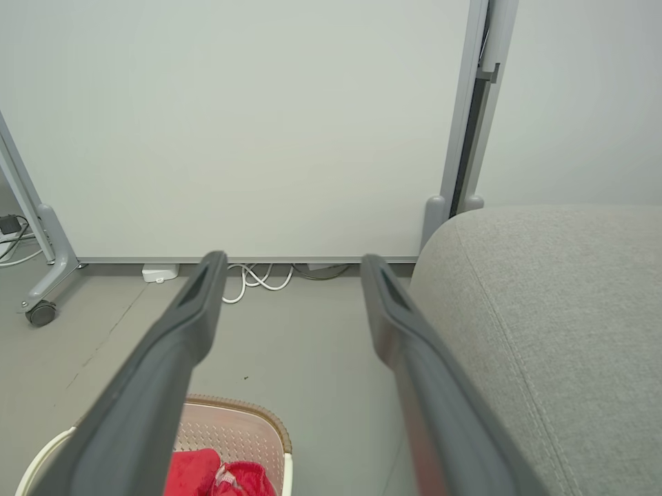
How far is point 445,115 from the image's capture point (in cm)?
66.8

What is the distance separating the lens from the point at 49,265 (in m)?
0.959

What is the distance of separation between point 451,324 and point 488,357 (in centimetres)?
6.9

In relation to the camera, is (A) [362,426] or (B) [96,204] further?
(B) [96,204]

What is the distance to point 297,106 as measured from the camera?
0.654 meters

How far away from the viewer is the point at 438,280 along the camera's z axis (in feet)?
1.416

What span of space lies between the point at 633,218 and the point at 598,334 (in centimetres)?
23.8

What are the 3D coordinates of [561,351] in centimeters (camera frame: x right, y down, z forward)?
(17.5, 7.9, 27.1)

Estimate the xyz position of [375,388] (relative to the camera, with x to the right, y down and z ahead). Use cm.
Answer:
(8.0, 26.0, 63.5)

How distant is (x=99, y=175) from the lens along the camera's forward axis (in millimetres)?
726

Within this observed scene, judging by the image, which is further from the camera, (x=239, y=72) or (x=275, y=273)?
(x=275, y=273)

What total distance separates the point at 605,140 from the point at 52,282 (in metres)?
1.277

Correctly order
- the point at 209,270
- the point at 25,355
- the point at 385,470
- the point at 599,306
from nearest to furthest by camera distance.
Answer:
the point at 209,270
the point at 599,306
the point at 385,470
the point at 25,355

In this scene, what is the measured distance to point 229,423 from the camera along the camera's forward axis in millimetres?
448

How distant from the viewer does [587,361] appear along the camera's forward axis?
0.258 m

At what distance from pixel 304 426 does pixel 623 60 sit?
2.767 ft

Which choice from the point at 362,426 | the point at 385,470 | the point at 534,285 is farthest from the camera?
the point at 362,426

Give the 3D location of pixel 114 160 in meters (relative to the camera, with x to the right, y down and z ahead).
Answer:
(-0.486, -0.197, 0.706)

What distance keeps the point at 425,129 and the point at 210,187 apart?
474 millimetres

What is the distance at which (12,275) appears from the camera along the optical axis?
0.908 metres

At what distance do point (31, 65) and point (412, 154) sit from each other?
0.794 m

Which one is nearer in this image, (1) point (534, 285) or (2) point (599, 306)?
(2) point (599, 306)

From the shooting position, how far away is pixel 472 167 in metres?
0.724
